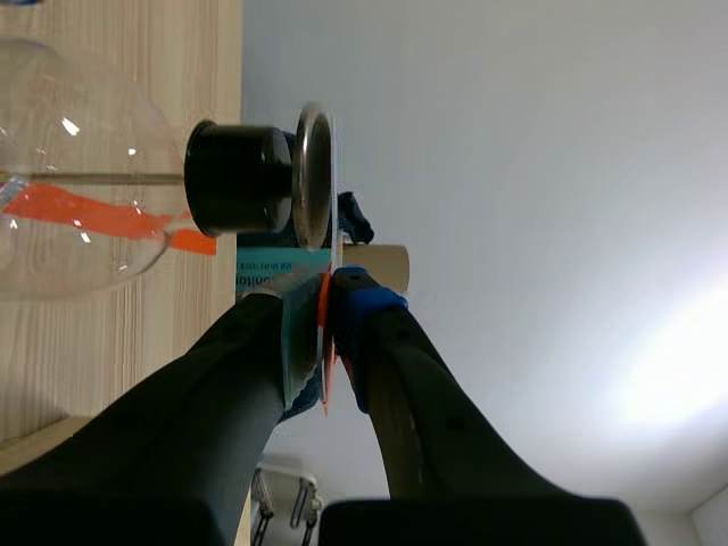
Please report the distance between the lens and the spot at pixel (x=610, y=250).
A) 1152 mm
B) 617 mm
A) 1152 mm
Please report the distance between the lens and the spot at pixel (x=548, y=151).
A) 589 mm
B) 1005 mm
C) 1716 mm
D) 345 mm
B) 1005 mm
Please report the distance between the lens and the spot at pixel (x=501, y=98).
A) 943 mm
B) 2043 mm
A) 943 mm
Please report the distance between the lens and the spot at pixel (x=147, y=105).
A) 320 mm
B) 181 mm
A) 320 mm
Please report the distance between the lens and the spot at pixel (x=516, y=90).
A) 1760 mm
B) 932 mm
B) 932 mm
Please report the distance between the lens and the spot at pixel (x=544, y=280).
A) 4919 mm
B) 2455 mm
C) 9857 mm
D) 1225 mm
D) 1225 mm
